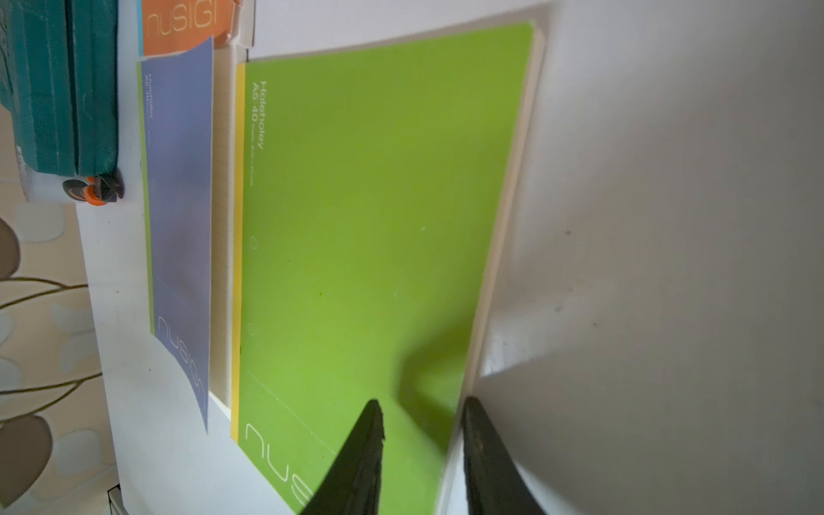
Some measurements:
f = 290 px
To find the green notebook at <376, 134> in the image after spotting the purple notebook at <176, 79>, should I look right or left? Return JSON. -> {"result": "right"}
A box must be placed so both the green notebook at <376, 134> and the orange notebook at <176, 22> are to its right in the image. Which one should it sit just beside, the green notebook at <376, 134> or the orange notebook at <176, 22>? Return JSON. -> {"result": "the orange notebook"}
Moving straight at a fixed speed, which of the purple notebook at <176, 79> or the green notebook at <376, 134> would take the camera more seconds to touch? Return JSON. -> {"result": "the purple notebook"}
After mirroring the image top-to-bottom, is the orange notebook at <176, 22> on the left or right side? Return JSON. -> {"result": "left"}
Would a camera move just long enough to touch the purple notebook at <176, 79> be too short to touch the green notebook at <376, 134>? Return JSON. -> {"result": "no"}
